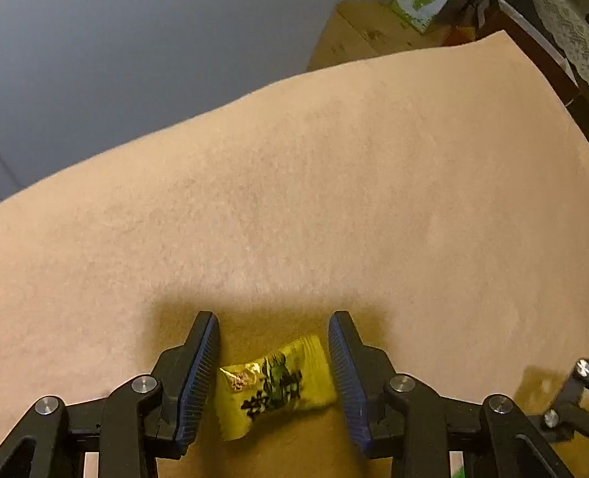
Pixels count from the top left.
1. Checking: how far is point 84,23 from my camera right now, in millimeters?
359 millimeters.
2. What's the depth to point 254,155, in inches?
6.1 inches.
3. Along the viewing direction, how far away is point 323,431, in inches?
4.8 inches.
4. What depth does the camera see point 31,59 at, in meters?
0.345 meters.
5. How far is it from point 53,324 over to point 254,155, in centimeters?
11.7 centimeters.
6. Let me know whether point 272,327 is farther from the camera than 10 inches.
No.
